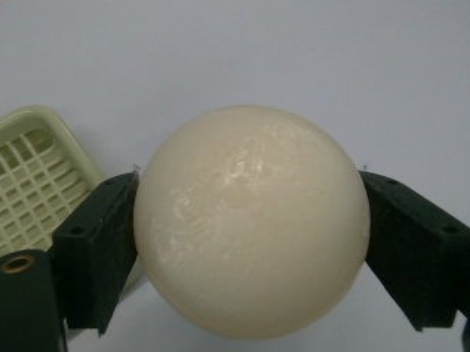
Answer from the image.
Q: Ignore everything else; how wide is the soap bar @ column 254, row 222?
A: The breadth of the soap bar @ column 254, row 222 is about 6.0cm.
